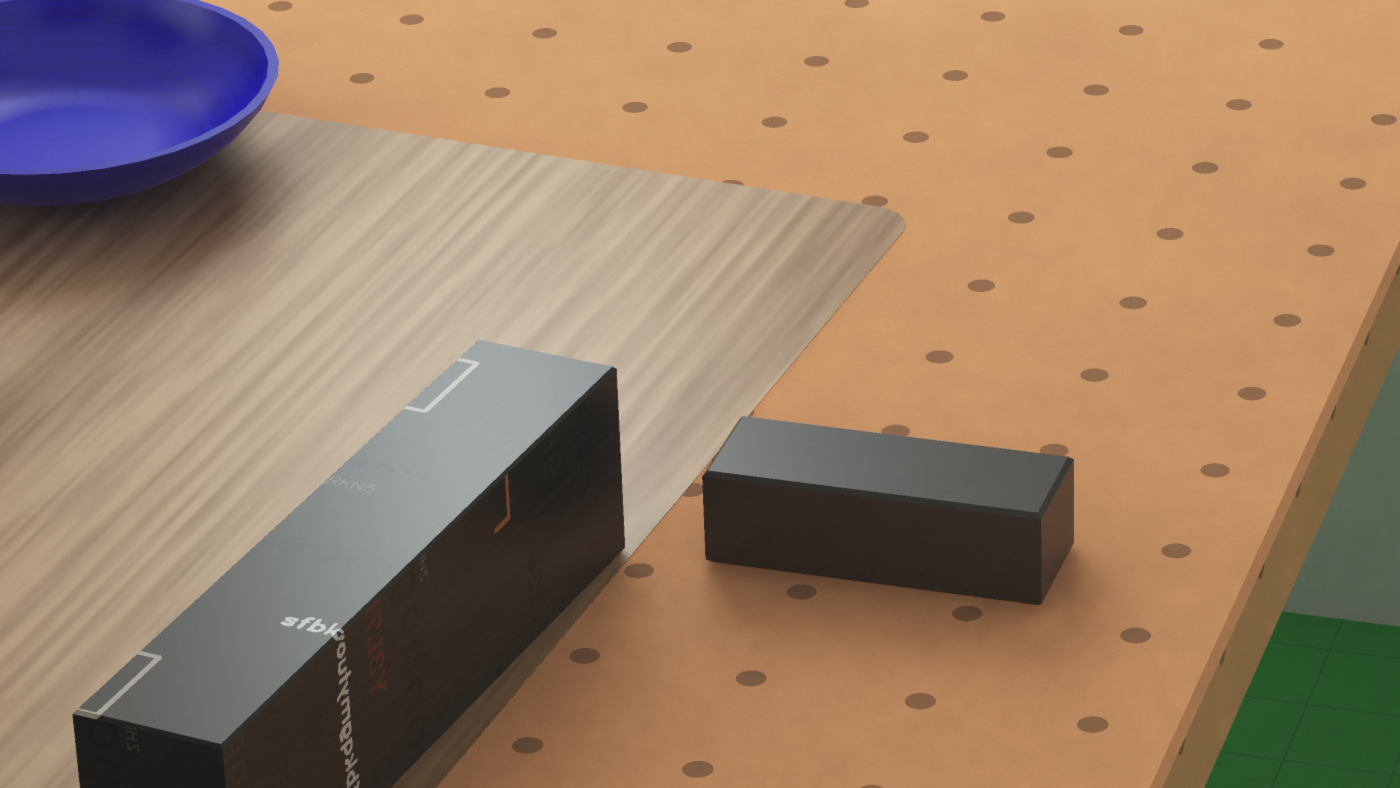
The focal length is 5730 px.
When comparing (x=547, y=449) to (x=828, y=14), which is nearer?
(x=547, y=449)

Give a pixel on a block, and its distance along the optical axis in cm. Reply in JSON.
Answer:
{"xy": [889, 509], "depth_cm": 135.8}

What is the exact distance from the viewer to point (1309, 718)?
112.26 inches

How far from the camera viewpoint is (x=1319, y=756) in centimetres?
282.0

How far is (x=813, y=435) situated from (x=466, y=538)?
0.11 meters

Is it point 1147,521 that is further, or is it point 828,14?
point 828,14

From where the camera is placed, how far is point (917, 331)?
1.48 m

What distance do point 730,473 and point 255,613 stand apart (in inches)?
5.88

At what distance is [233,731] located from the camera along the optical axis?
1224 millimetres

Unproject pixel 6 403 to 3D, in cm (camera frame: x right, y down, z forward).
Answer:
(-17.7, 0.2, 146.5)

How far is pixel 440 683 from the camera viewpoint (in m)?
1.31

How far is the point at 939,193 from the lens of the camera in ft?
5.09

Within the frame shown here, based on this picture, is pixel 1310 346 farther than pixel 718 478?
Yes

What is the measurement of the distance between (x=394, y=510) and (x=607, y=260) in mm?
232

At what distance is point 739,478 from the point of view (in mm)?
1367

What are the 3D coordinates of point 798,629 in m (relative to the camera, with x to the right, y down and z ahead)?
(0.023, 0.056, 1.353)

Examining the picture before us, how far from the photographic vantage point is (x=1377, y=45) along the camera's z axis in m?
1.63

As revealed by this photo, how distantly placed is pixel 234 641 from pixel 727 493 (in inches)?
6.30
